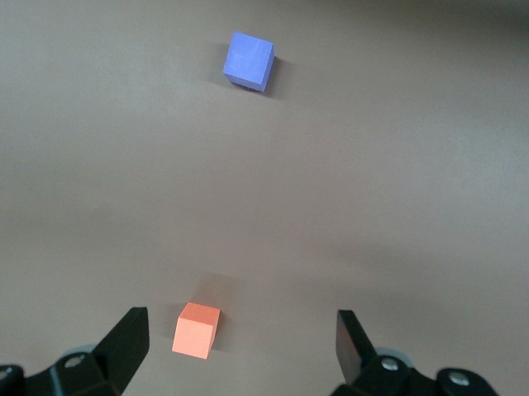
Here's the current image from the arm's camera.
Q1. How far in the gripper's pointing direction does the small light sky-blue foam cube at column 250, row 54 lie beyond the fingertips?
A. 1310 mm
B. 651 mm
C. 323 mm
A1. C

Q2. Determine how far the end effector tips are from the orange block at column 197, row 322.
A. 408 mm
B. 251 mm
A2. A

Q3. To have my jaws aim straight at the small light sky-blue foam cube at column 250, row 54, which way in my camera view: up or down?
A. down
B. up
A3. B

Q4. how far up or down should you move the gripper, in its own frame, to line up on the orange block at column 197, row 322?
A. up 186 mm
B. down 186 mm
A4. B

